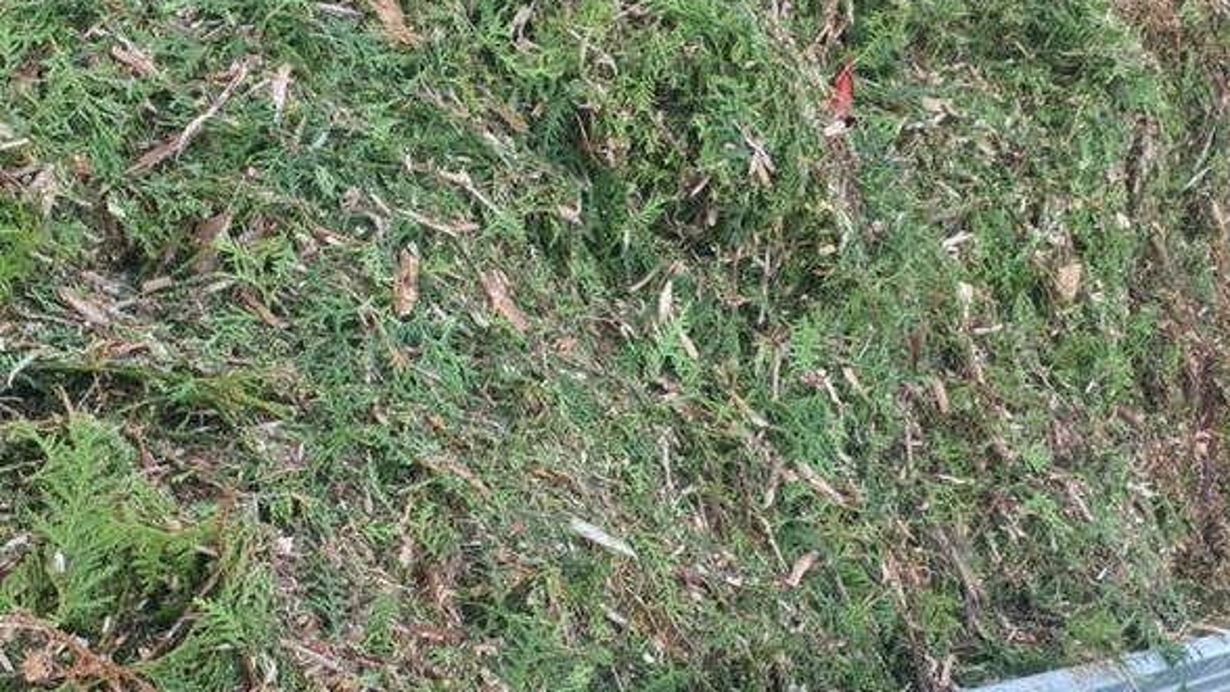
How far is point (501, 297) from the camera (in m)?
2.515
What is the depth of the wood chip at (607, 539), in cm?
240.5
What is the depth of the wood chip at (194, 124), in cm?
218.4
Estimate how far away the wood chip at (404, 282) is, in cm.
233.6
